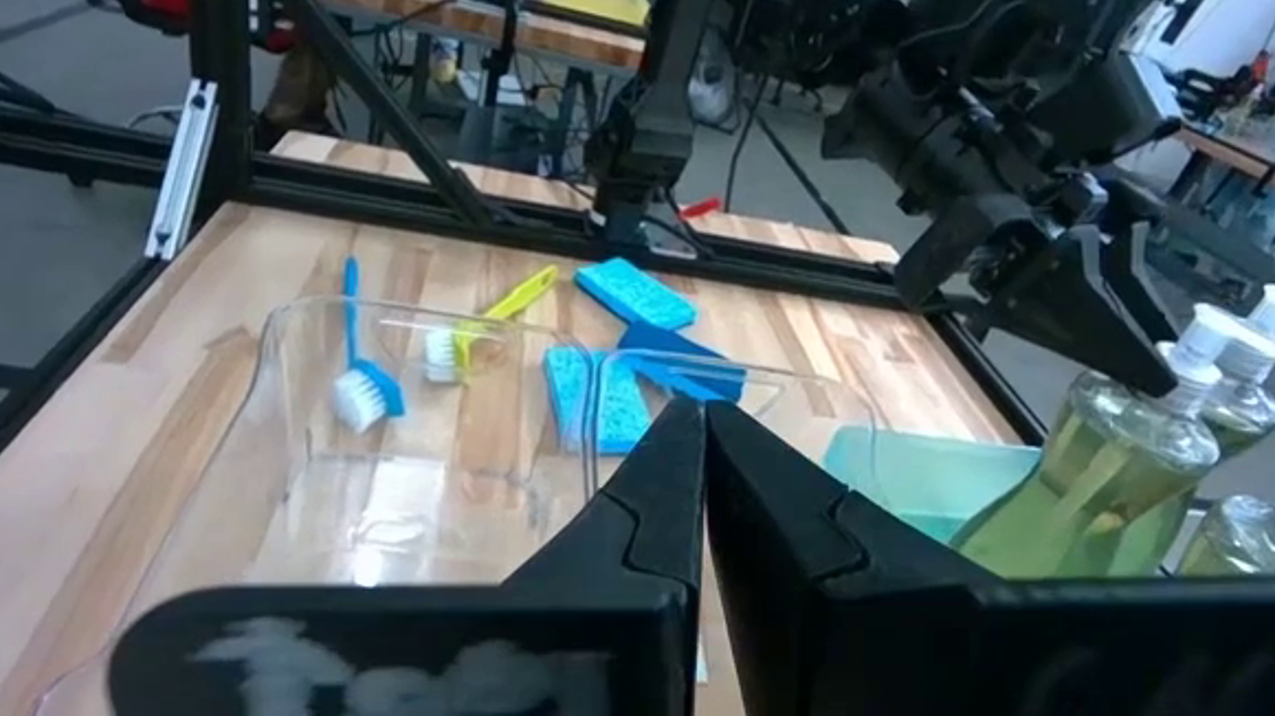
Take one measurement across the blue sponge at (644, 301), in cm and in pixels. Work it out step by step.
Physical size ≈ 11.3 cm
Edges: (585, 265), (684, 326)
Apparent size = √((684 - 585)² + (326 - 265)²) = 116 px
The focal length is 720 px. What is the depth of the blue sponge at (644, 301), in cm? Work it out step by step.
Depth = focal length × physical size / apparent size = 720 × 11.3 / 116 = 70.1 cm
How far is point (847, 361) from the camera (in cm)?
68.9
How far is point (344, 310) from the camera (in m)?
0.43
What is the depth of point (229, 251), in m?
0.58
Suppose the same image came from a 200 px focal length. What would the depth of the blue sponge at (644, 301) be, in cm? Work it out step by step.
Depth = focal length × physical size / apparent size = 200 × 11.3 / 116 = 19.5 cm
